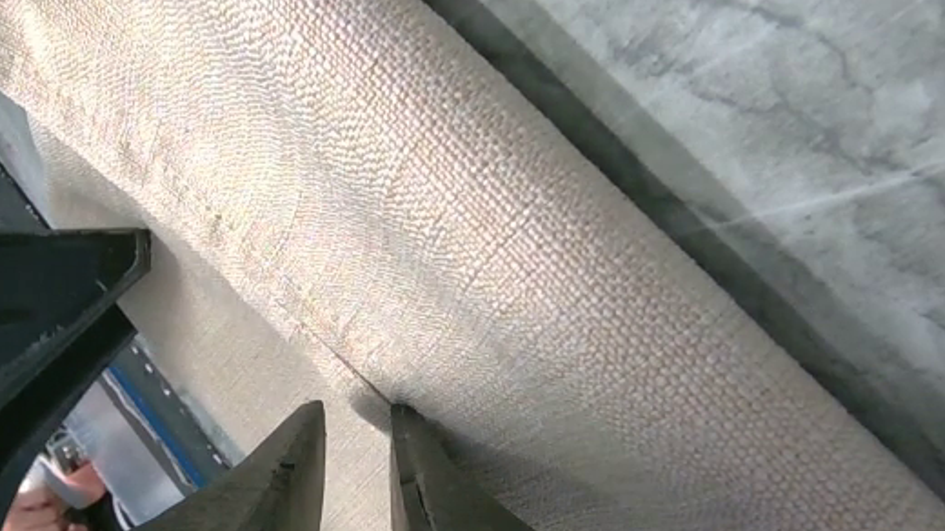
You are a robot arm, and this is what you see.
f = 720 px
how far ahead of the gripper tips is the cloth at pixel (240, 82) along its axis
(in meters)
0.019 meters
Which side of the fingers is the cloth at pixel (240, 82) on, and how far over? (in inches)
left by 0.7 inches
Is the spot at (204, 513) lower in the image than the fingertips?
yes
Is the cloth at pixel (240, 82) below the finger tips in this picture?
no
